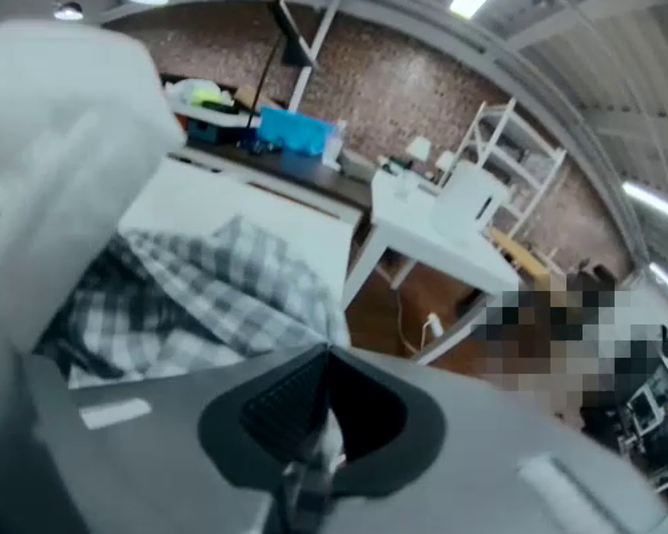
distance camera point x=327, y=207
[meters]
Answer: 0.58 metres
distance camera point x=432, y=236
[meters]
Answer: 0.53 metres
distance camera point x=245, y=90
[meters]
Answer: 0.74 metres
distance camera point x=421, y=170
[meters]
Answer: 2.34 metres
distance camera point x=398, y=134
[meters]
Answer: 2.13 metres
distance camera point x=462, y=140
[meters]
Answer: 2.02 metres
